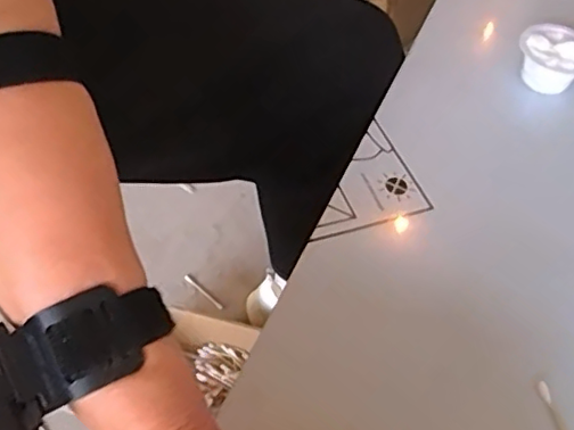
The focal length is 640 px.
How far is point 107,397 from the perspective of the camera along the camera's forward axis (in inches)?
9.27

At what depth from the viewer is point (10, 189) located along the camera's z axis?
23.9 cm

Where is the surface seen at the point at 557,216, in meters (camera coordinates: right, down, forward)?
(0.172, 0.001, 0.412)

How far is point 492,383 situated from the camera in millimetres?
335

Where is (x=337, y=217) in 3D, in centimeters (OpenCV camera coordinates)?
(3.0, 0.1, 39.1)

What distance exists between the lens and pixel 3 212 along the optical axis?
239mm

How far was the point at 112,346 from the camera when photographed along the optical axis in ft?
0.779

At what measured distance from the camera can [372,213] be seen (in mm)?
396

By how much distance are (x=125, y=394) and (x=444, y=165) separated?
27.9 centimetres

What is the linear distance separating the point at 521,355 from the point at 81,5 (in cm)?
36.3

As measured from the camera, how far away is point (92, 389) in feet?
0.772

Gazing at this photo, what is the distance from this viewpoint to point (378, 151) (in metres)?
0.426

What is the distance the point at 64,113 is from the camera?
0.254 meters

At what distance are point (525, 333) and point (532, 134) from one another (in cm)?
16.6

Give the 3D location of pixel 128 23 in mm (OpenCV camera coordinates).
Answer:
(-114, -138, 458)
